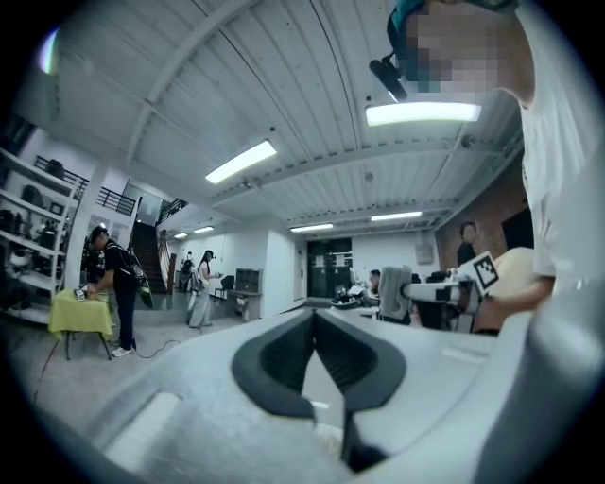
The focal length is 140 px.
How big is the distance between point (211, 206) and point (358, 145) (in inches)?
133.39

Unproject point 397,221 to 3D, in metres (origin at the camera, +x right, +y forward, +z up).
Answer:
(2.721, 4.074, 0.561)

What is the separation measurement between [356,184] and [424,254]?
12.558 feet

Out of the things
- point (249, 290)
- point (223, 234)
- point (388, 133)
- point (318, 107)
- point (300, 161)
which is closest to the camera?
point (318, 107)

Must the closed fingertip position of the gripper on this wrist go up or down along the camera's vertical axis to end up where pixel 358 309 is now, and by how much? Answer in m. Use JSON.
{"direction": "down", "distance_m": 0.847}

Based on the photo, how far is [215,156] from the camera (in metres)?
1.873

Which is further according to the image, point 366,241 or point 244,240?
point 366,241

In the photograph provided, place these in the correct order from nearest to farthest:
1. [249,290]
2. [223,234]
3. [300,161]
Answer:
[300,161], [249,290], [223,234]

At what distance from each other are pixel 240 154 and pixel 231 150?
642mm

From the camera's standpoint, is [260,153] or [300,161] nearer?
[260,153]

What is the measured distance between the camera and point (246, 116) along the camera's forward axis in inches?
52.33

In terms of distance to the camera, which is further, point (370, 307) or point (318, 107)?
point (370, 307)

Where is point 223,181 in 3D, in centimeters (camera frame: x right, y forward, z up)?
(-175.9, 250.3, 118.3)

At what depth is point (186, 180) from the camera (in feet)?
7.523

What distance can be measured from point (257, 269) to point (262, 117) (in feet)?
10.852

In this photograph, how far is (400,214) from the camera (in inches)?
122.83

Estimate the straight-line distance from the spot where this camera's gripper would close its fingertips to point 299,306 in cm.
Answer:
522.4

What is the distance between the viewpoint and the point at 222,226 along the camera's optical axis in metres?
4.546

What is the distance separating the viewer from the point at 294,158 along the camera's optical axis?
2.089 metres

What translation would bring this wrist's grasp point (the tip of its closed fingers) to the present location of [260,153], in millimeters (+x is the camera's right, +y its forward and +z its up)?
(-592, 1351, 1052)

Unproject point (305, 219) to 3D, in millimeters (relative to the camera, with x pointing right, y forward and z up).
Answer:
(-151, 4345, 608)

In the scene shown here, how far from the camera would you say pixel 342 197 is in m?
3.246

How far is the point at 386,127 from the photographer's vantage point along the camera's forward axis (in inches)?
56.66

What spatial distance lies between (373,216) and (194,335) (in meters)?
4.634

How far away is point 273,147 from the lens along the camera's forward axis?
1405mm

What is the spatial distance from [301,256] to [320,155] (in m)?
3.705

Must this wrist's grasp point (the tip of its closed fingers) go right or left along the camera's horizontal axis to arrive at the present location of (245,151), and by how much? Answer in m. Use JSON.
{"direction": "left", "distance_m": 0.767}
